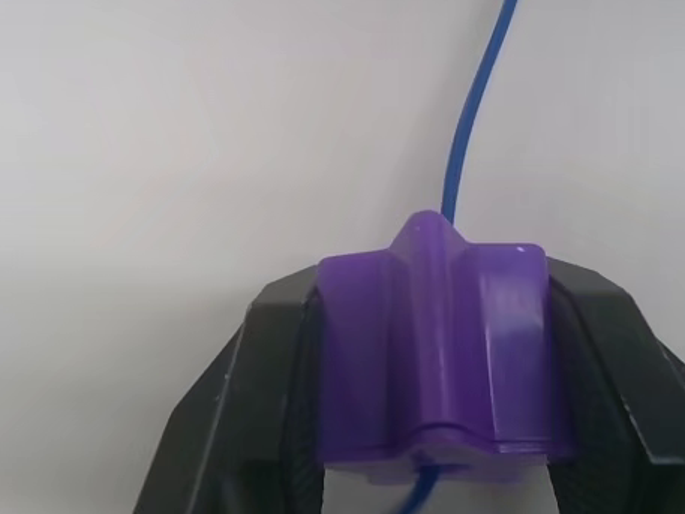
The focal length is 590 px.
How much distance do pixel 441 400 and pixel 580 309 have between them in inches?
0.83

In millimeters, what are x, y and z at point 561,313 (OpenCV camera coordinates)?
(28, 7, 74)

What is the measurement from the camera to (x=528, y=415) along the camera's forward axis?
0.234 ft

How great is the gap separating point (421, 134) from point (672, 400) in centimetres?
7.6

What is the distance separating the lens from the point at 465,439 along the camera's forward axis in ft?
0.223

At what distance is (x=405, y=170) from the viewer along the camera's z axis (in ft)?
0.391

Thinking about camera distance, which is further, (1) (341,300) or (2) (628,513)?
(1) (341,300)

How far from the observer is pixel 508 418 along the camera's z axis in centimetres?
7.1

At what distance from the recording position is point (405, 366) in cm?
7.3

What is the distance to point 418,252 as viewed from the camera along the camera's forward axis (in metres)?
0.077

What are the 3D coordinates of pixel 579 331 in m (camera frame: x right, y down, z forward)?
(0.028, 0.009, 0.070)

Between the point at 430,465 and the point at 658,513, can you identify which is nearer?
the point at 658,513

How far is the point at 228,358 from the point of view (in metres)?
0.073

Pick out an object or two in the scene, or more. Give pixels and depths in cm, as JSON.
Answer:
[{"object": "purple block", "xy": [435, 363], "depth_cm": 7.0}]

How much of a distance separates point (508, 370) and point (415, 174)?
0.181ft

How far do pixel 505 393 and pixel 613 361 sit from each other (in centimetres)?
1.4

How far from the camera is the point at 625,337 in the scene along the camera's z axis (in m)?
0.067

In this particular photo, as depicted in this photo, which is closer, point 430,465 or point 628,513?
point 628,513
